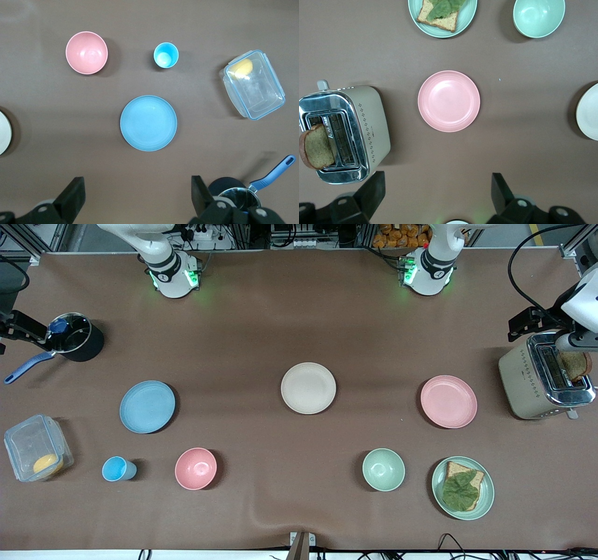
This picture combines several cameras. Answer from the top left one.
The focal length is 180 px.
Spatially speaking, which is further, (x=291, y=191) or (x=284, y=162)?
(x=291, y=191)

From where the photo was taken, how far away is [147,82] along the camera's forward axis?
2.111 ft

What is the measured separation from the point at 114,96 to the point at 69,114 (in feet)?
0.578

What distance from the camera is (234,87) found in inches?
22.52

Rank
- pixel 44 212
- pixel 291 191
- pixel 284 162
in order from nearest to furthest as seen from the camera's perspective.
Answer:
pixel 44 212 → pixel 284 162 → pixel 291 191

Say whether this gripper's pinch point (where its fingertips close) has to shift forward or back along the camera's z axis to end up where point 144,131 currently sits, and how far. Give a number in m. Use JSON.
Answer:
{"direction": "forward", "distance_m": 0.491}

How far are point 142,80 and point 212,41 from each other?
28.3cm

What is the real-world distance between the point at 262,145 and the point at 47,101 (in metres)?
0.806

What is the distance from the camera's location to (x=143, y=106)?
645mm

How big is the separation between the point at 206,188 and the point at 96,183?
0.644 metres

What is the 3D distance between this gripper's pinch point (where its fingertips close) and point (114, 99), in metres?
0.511

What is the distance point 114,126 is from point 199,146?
0.322 metres

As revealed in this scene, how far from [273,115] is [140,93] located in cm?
49.4

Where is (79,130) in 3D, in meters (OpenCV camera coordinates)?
(-0.260, 0.067, 0.660)

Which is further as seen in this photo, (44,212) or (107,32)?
(107,32)

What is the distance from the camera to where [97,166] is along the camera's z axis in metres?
0.674

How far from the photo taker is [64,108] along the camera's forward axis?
65.1cm

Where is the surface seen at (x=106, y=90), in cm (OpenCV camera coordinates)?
(-15.7, -8.0, 64.5)

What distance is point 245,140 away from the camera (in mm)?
669

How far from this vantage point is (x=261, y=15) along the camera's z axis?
619mm

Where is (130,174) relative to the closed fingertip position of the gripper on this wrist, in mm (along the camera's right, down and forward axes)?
(-67, 172, 516)

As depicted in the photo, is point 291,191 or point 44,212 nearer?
point 44,212

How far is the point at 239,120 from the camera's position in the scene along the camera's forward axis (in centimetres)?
66.1

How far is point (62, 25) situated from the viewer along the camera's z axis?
619 mm

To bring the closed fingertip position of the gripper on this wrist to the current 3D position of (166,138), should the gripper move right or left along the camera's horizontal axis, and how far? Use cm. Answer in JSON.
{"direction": "right", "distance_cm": 6.6}

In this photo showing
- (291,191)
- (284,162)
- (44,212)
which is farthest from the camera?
(291,191)

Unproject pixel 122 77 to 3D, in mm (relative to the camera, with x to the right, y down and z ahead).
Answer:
(-99, -126, 640)
